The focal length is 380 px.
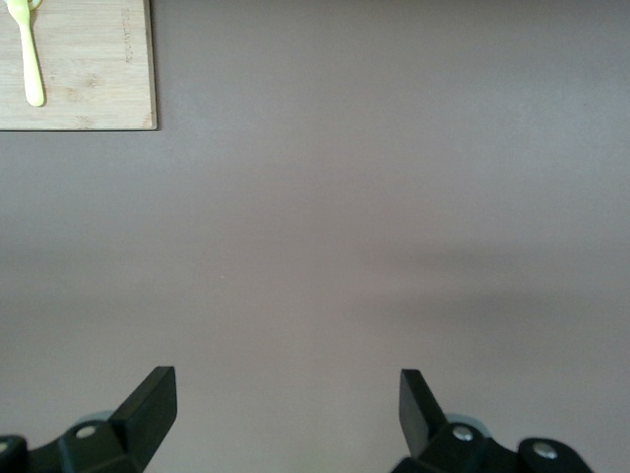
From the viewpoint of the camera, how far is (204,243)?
0.58 metres

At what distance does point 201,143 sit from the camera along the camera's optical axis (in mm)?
557

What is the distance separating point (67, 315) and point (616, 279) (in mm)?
870

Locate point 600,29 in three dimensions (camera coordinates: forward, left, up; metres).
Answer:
(0.524, -0.392, 0.289)

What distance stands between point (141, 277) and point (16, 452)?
0.53 metres

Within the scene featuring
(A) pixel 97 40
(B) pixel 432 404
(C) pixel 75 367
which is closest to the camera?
(B) pixel 432 404

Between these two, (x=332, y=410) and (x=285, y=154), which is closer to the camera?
(x=285, y=154)

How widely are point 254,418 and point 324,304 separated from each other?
0.23 metres

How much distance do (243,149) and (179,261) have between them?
7.85 inches

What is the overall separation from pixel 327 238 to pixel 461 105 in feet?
0.89

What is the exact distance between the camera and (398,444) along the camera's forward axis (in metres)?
0.64

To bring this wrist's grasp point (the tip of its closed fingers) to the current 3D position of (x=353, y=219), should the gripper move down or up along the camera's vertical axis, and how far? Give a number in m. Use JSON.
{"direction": "up", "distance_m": 0.088}

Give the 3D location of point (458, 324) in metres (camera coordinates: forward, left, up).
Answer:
(0.602, -0.223, -0.137)

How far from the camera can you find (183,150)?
1.835 feet

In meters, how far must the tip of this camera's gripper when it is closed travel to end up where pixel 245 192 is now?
0.44

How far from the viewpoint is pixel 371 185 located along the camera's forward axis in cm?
56.5

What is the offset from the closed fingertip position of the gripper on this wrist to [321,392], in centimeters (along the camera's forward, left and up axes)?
(46.2, -1.7, -19.5)

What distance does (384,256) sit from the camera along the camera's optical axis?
1.915ft

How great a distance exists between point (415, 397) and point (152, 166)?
1.782 ft

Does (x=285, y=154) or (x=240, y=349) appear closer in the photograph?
(x=285, y=154)

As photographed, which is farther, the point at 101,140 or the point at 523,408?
the point at 523,408

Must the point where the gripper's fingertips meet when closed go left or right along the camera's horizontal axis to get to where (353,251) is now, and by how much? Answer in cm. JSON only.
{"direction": "right", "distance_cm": 6.6}

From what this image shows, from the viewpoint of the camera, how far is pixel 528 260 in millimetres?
582

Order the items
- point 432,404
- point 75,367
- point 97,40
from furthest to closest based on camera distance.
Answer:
point 75,367, point 97,40, point 432,404

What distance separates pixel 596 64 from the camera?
532mm

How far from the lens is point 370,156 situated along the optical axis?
1.828 ft

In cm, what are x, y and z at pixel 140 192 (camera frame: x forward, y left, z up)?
(57.1, 26.7, 6.8)
